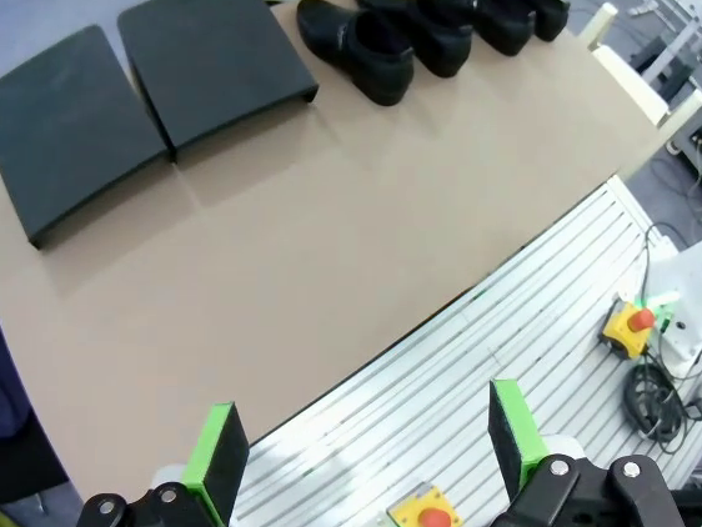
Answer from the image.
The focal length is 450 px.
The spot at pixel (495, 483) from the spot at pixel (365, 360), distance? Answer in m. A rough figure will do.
0.33 m

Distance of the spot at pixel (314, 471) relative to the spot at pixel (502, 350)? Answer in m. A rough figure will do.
0.36 m

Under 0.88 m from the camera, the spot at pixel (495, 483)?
yes

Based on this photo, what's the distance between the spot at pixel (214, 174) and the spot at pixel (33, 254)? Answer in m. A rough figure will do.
0.28 m

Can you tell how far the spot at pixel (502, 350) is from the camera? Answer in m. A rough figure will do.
0.71 m

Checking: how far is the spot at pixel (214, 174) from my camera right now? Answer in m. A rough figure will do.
0.59 m

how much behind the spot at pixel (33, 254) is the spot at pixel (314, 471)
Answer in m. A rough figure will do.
0.10 m

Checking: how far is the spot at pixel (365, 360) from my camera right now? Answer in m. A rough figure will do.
0.54 m

